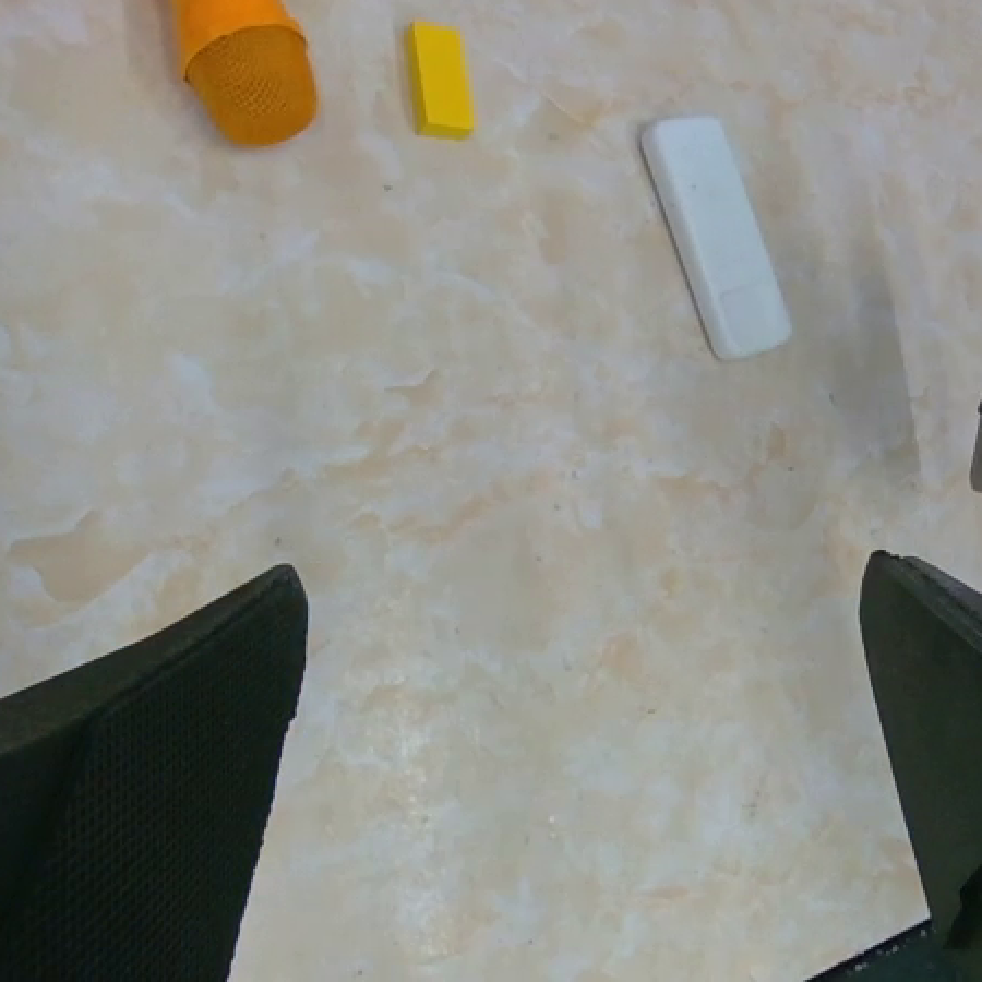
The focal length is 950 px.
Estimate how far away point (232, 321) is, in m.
0.37
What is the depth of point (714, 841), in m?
0.46
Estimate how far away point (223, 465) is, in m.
0.36
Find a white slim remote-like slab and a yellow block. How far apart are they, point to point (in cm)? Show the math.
White slim remote-like slab: at (714, 228), depth: about 50.9 cm
Yellow block: at (437, 64), depth: about 43.3 cm
Gap in the image plane: about 14.8 cm
Depth gap = 50.9 - 43.3 = 7.6 cm
Distance = sqrt(gap in the image plane^2 + depth gap^2) = sqrt(14.8^2 + 7.6^2) = 16.6 cm
